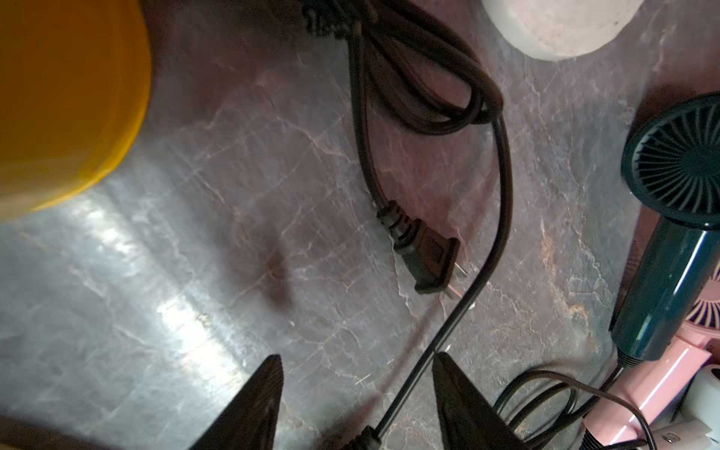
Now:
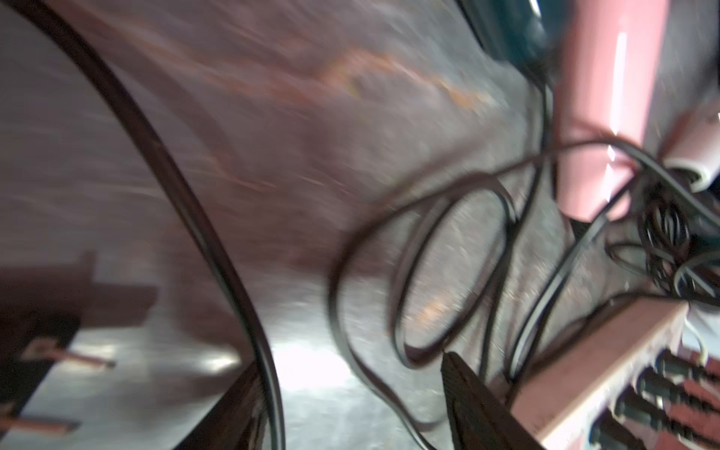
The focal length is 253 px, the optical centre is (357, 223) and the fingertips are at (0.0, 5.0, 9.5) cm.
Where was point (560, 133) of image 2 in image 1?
[611, 389]
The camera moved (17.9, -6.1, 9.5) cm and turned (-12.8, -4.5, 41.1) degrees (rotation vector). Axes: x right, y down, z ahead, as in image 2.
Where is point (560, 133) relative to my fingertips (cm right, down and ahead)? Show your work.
In image 1: (611, 389)
Lens distortion: small
With the camera's turn undone = (611, 389) rotated by (12.8, 4.5, -41.1) degrees = (675, 117)
Parallax in x = 675 − 560 = 115 px
Pixels from centre = 675 − 357 = 318 px
Depth = (focal length × move right − pixels from centre × move ahead) / parallax = (253 × 17.9 − 318 × 9.5) / 115 = (4528.7 − 3021) / 115 = 1507.7 / 115 = 13.1 cm
Right of the camera ≈ 10.6 cm
Down from the camera ≈ -4.4 cm
From the fingertips = (right, down, depth) − fingertips = (10.6, -4.4, 13.1) − (0.0, 5.0, 9.5) = (10.6, -9.4, 3.6) cm
Would closing now pinch that exact spot? no
